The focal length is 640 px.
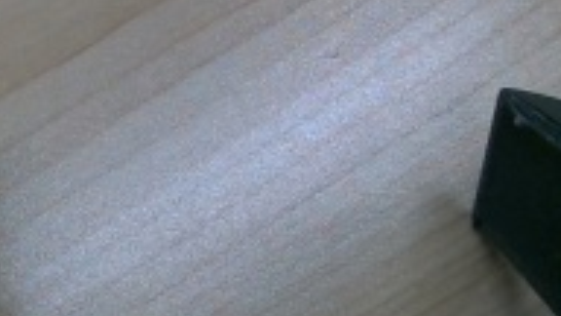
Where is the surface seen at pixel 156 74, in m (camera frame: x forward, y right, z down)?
(0.113, -0.023, -0.015)

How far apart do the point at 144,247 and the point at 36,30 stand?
0.046 metres

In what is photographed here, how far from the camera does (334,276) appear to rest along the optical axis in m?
0.105

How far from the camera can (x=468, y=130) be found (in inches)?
4.70

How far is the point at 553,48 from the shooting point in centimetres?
12.9

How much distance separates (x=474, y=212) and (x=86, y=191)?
6.5 centimetres

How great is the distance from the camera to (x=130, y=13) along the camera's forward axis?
0.117 m

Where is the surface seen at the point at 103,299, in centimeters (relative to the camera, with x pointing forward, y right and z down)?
(9.8, -2.8, 2.2)

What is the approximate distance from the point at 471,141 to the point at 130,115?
0.199 ft

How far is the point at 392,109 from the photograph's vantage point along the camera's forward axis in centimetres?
11.8

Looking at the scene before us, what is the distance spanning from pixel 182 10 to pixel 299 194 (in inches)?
1.64

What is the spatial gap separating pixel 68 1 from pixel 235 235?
5.5cm

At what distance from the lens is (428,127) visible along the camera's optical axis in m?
0.118

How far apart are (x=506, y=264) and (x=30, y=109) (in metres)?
0.085

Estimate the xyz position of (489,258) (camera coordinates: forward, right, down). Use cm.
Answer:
(11.1, 3.3, 1.6)

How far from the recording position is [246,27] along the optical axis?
120mm

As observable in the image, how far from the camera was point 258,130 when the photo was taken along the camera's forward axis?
113 millimetres

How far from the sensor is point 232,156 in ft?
0.361
